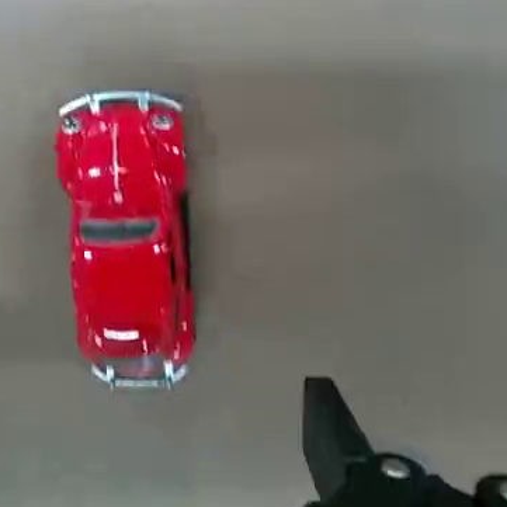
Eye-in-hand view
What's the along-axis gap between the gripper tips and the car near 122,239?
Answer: 30 millimetres
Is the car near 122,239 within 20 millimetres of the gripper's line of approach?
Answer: nope
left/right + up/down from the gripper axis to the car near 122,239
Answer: left: 10 millimetres and up: 37 millimetres
